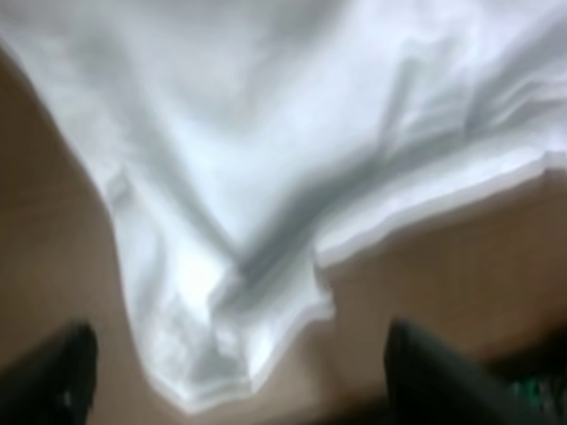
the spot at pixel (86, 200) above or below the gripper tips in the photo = above
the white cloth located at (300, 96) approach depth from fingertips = 150 millimetres
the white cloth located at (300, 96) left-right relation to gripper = right
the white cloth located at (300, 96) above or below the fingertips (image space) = above
